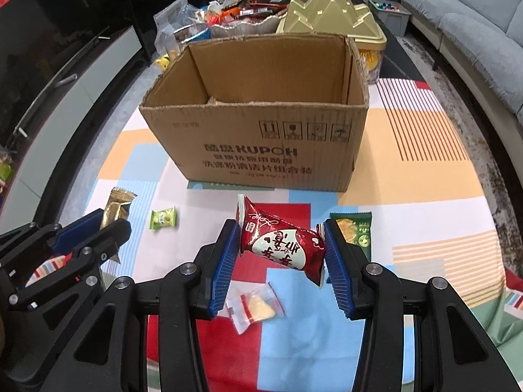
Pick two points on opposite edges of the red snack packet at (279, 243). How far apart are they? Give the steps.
Real size ≈ 2.2 cm
Opposite edges: (271, 261), (290, 222)
Apparent size = sqrt((290 - 271)^2 + (261 - 222)^2) = 43 px
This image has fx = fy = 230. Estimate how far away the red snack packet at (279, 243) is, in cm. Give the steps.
Distance from the camera = focal length * real size / apparent size = 230 * 2.2 / 43 = 11.8 cm
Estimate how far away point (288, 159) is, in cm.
24.8
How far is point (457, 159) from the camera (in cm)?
30.6
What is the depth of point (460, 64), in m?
0.814
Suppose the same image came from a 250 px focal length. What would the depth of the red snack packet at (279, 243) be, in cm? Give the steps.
Distance from the camera = focal length * real size / apparent size = 250 * 2.2 / 43 = 12.8 cm
